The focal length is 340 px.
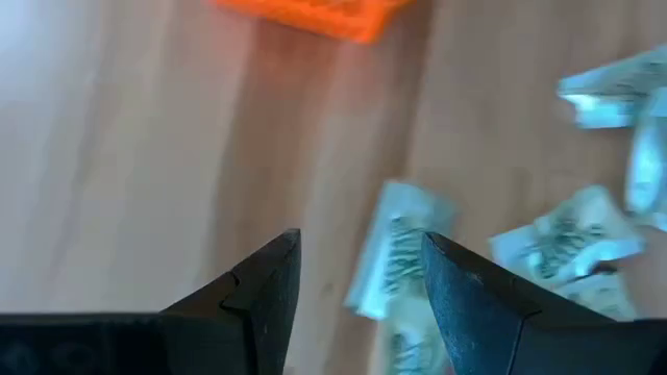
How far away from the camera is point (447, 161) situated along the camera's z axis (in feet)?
0.525

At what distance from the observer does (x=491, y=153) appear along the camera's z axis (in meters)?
0.160

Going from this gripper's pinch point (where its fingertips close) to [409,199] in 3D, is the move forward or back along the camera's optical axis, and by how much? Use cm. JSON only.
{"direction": "forward", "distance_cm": 4.8}

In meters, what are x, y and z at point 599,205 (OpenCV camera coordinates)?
(0.121, 0.007, 0.153)

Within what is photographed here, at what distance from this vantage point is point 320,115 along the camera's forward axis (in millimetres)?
164

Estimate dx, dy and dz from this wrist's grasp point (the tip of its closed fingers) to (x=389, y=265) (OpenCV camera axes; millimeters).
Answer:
(14, 15, 45)

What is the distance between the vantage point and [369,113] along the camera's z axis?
16.3 cm

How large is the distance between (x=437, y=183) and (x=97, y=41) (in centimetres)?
18.5

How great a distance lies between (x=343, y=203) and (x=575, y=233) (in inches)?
4.18

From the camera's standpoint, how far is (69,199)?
0.539 ft

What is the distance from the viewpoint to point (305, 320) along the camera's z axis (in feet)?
0.512

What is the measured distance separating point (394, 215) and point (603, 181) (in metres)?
0.100

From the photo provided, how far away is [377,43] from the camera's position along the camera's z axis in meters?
0.166

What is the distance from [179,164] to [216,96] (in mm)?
38

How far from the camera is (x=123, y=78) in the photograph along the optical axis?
0.553 feet

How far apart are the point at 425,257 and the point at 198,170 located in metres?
0.114

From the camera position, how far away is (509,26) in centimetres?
16.5

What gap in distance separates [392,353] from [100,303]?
0.140m

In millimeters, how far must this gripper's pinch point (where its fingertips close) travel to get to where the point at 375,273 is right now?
50

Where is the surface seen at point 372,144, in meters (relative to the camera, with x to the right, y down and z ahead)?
(0.018, -0.022, 0.162)

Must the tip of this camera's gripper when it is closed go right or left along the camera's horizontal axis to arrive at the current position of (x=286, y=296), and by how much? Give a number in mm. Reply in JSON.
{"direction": "left", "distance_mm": 24}

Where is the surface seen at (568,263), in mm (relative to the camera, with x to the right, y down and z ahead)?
(105, 33, 151)
